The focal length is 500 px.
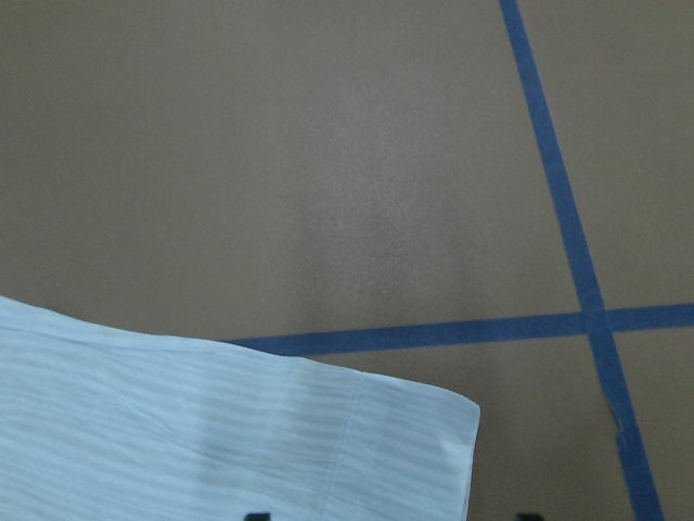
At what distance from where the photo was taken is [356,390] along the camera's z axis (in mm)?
206

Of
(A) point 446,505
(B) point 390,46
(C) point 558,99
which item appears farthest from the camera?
(B) point 390,46

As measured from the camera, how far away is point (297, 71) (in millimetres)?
289

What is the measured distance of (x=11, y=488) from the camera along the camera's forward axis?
0.669ft

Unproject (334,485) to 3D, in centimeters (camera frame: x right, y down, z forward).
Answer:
(-0.5, 8.7, 19.2)

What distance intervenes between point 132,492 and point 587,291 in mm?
205

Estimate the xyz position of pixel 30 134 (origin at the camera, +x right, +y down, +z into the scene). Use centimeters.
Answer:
(-18.4, -7.2, 29.0)

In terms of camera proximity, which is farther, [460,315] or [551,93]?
[551,93]

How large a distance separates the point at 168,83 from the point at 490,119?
186mm

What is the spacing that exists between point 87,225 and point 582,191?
246 millimetres

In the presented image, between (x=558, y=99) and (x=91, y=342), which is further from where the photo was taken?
(x=558, y=99)

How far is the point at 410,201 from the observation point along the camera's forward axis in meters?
0.244

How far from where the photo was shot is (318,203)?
24.9 centimetres

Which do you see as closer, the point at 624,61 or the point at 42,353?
the point at 42,353

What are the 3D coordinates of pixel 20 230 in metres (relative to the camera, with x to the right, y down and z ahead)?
(-0.171, -0.015, 0.261)

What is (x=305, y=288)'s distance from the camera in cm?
23.0

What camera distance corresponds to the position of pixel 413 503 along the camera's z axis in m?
0.186

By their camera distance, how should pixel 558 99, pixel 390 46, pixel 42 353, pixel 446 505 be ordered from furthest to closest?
1. pixel 390 46
2. pixel 558 99
3. pixel 42 353
4. pixel 446 505

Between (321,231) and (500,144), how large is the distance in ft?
0.330

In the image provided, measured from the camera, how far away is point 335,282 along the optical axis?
0.230 meters

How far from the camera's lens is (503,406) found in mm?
199

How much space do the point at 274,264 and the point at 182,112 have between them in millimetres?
115

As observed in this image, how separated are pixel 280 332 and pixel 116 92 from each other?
0.608ft
